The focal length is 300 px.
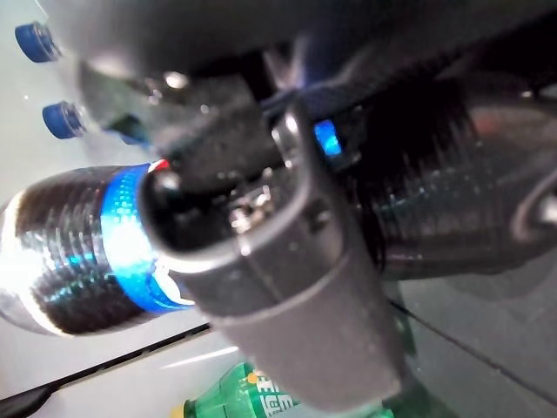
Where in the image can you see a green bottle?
[244, 391]

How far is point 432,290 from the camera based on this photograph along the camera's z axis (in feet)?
0.967
